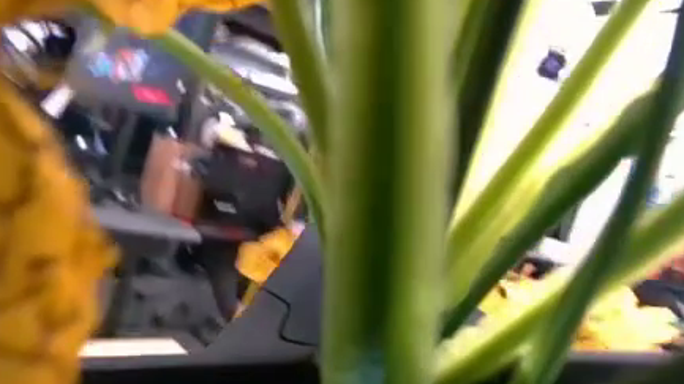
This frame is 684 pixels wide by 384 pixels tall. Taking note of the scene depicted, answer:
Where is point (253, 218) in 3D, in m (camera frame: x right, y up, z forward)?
(-0.424, -0.125, 2.434)

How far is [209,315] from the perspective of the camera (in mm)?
3342

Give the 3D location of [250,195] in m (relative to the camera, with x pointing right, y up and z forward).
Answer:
(-0.435, -0.012, 2.410)

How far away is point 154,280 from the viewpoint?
3.33 metres

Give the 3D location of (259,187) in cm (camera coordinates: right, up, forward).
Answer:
(-39.5, 2.5, 243.6)

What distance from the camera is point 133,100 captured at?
989 mm

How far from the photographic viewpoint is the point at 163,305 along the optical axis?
129.01 inches

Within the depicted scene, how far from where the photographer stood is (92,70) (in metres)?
1.08

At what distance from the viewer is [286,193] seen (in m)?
2.53

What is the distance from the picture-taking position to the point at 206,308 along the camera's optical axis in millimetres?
3368

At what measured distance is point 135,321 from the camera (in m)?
3.04

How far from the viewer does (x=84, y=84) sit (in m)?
1.08
